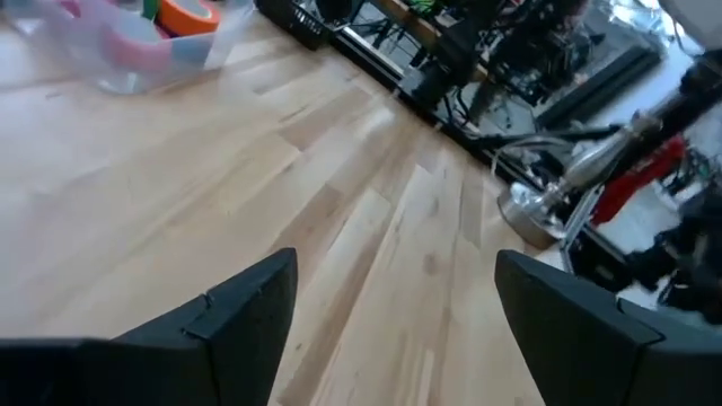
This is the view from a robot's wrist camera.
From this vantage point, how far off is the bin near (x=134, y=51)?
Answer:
32.0 centimeters
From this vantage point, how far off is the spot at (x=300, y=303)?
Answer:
29.5 centimeters
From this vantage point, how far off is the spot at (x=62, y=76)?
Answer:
31.3 centimeters
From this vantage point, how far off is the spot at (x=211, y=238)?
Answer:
28.9 centimeters
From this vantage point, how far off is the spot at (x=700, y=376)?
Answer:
4.8 centimeters
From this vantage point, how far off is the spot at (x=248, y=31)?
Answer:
57.3 centimeters
